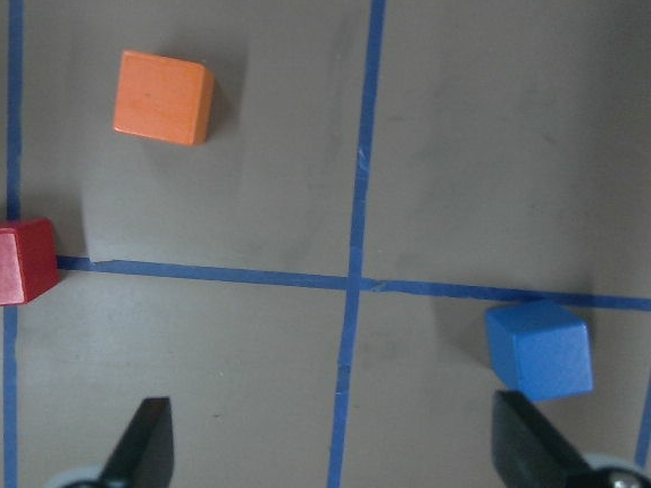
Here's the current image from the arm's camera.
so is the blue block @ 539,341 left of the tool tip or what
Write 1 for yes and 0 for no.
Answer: 0
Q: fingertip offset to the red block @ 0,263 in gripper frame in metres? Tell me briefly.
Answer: Looks like 0.191 m left, 0.009 m up and 0.167 m forward.
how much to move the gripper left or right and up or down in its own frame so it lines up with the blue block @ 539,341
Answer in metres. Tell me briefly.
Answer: Move the gripper 0.147 m right and 0.042 m down.
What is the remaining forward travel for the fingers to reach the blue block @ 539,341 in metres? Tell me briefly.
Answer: Around 0.175 m forward.
